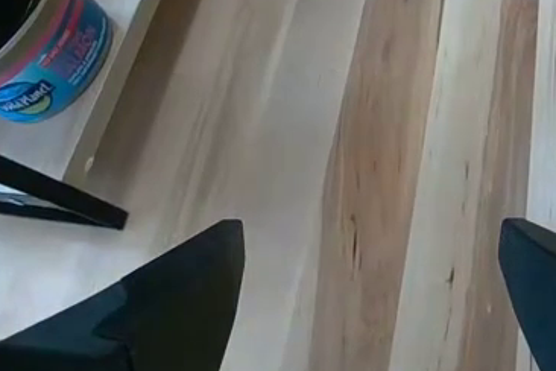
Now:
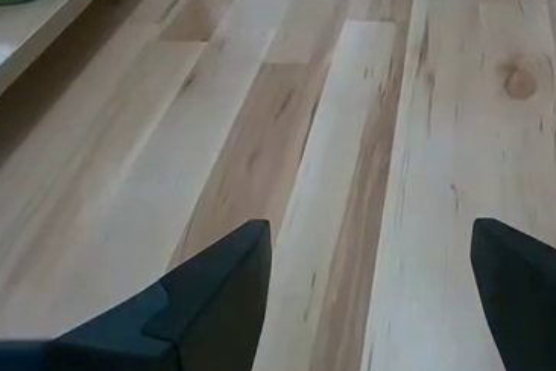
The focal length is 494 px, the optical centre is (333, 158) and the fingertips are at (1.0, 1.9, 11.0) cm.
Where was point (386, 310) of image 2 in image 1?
[545, 197]
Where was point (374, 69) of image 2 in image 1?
out of view
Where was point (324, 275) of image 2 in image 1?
[477, 164]
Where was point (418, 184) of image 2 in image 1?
out of view
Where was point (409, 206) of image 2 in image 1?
out of view
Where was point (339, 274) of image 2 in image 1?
[493, 161]
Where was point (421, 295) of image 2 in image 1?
out of view
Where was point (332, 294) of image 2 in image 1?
[488, 182]
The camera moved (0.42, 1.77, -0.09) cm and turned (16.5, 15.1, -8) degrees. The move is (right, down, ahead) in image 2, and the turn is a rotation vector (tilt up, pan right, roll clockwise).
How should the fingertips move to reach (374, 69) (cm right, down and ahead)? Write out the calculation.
Same point in image 1: out of view, so can't triangulate
Depth by eye ~ 29.3 cm
Right of the camera = (x - centre x) * depth / focal length = (374 - 333) * 29.3 / 494 = 2.4 cm
Down from the camera = (y - centre y) * depth / focal length = (69 - 158) * 29.3 / 494 = -5.3 cm
Offset = (right, down, depth) - fingertips = (2.4, -5.3, 29.3) - (1.0, 1.9, 11.0) = (1.4, -7.2, 18.3) cm
If I closed now, would that point be between the fingertips? no
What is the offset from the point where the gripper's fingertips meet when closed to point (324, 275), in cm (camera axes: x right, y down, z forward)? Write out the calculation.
Same point in image 1: (477, 164)
Lens distortion: small
Without the rotation = (477, 164) rotated by (-16.5, -15.1, 8) degrees = (334, 319)
Shift in y = 319 - 275 = 44 px
Pixels from centre = 319 - 158 = 161 px
Depth = (focal length * move down - pixels from centre * move ahead) / shift = (494 * 1.77 - 161 * (-0.09)) / 44 = (874.38 - (-14.49)) / 44 = 888.87 / 44 = 20.2 cm
Right of the camera = (x - centre x) * depth / focal length = (324 - 333) * 20.2 / 494 = -0.4 cm
Down from the camera = (y - centre y) * depth / focal length = (275 - 158) * 20.2 / 494 = 4.8 cm
Offset = (right, down, depth) - fingertips = (-0.4, 4.8, 20.2) - (1.0, 1.9, 11.0) = (-1.4, 2.9, 9.2) cm
If I closed now, would that point be between the fingertips? no
